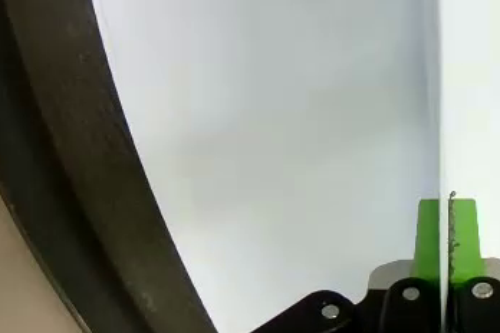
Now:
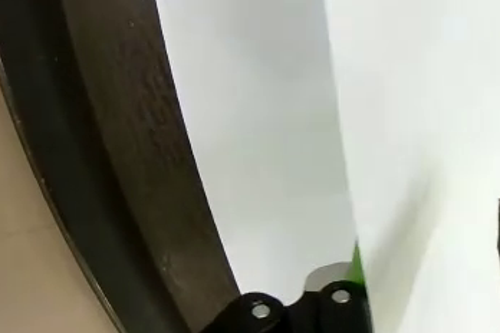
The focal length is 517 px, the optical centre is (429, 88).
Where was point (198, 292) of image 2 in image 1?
[161, 301]
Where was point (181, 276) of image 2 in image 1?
[144, 287]
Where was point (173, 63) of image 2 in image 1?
[119, 90]
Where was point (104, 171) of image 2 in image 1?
[65, 193]
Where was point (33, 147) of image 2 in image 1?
[0, 175]
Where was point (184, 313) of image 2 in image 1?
[150, 322]
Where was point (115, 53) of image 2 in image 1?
[67, 84]
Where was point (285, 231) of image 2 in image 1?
[235, 239]
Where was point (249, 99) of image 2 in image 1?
[191, 118]
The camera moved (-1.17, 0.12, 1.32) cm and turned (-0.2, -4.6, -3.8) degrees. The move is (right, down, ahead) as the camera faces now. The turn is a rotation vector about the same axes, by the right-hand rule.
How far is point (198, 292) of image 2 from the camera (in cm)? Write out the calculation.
Match in image 1: (161, 301)
Lens distortion: too large to triangulate
Depth by eye: about 17.0 cm
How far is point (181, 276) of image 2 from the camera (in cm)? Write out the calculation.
Match in image 1: (144, 287)
Lens distortion: too large to triangulate
Depth by eye: about 16.5 cm
